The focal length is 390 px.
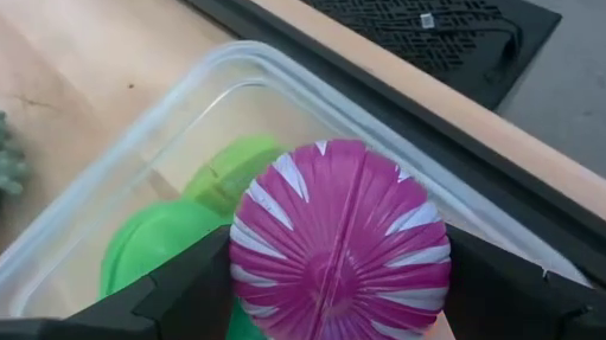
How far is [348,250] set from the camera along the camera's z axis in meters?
0.083

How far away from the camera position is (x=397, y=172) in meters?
0.090

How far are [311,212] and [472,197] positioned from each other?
118mm

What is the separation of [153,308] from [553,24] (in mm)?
603

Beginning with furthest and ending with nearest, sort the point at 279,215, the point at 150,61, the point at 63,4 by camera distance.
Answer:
1. the point at 63,4
2. the point at 150,61
3. the point at 279,215

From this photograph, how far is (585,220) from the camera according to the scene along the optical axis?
0.157 m

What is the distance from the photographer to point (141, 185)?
228 millimetres

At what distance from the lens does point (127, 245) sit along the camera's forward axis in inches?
5.03

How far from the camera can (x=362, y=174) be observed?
8.8 centimetres

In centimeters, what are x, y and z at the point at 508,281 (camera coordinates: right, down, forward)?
(3.8, 2.1, 7.1)

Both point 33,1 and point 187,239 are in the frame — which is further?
point 33,1

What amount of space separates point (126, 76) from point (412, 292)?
245 mm

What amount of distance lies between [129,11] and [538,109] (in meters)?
1.064

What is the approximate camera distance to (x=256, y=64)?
0.237 metres

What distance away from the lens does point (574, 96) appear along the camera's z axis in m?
1.022

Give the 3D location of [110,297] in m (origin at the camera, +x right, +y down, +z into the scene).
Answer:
(-0.033, 0.022, 0.064)

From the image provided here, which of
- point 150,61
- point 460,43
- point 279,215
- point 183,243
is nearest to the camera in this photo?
point 279,215

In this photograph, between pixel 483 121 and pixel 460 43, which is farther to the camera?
pixel 460 43

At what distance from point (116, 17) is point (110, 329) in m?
0.294

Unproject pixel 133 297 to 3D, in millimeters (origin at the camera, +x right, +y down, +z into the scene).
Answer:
(-29, 22, 64)

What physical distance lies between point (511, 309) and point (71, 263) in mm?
232

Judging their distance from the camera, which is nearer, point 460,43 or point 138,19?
point 138,19

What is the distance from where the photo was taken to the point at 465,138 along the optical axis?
0.592ft
